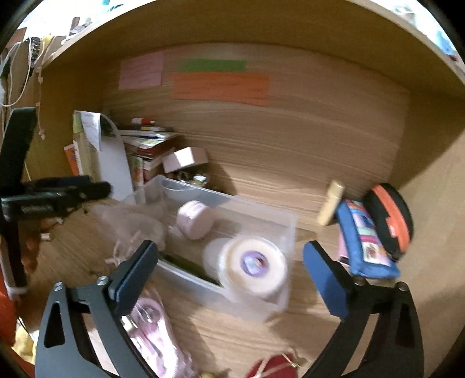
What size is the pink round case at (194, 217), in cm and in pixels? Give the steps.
Actual size: about 5.8 cm
Edges: (185, 236), (203, 203)
Size in pixels = sqrt((203 - 185)^2 + (236 - 203)^2) = 38 px
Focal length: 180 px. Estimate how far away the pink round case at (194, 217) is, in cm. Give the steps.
Distance = focal length * actual size / size in pixels = 180 * 5.8 / 38 = 27.5 cm
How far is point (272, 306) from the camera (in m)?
0.140
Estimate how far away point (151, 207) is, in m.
0.320
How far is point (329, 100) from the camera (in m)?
0.269
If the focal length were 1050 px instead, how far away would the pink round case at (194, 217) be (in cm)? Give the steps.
Distance = focal length * actual size / size in pixels = 1050 * 5.8 / 38 = 160.3 cm
